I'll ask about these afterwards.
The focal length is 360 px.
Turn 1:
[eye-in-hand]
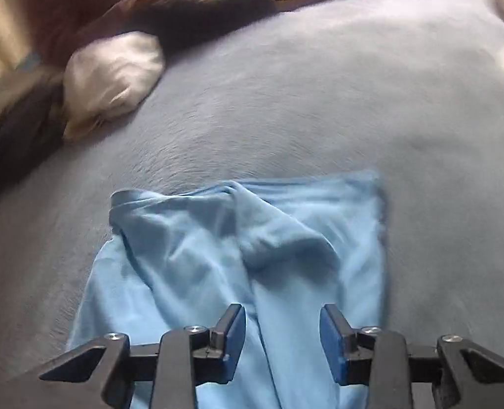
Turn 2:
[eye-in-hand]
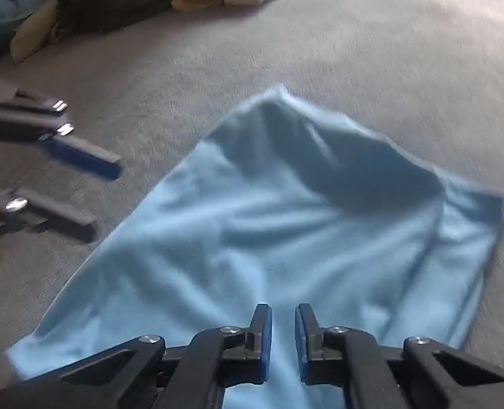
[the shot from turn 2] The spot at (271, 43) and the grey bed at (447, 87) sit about twenty-two centimetres from each other.
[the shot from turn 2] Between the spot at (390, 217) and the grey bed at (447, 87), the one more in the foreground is the spot at (390, 217).
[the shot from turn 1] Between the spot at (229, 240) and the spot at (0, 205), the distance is fifty-five centimetres.
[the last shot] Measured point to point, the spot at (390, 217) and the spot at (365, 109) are thirteen centimetres apart.
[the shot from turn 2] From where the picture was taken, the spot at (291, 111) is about twenty-seven centimetres away.
